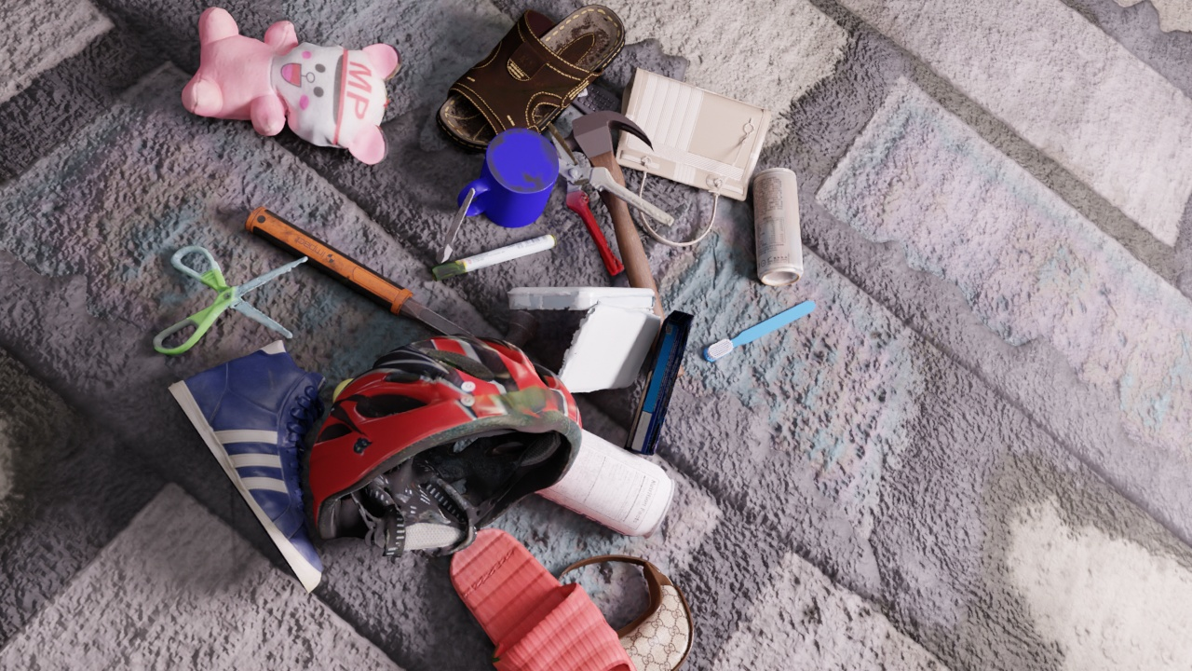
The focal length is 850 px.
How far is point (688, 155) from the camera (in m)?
1.01
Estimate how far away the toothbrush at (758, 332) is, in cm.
100.6
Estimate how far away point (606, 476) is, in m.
0.83
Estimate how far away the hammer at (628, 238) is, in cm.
97.7
